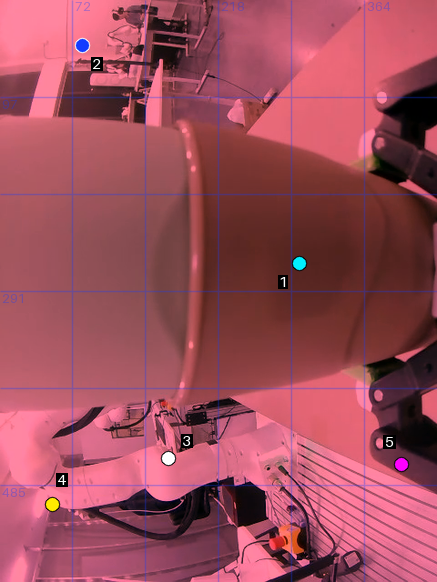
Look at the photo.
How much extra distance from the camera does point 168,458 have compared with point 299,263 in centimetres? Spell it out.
Sixty-six centimetres.
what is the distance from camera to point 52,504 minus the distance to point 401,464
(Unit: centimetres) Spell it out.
Three hundred fifty-two centimetres.
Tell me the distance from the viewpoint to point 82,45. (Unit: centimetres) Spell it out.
Four hundred fifty-one centimetres.
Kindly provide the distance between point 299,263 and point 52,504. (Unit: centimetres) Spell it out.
Five hundred forty-five centimetres.
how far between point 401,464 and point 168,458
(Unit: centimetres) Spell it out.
Seventy-eight centimetres.
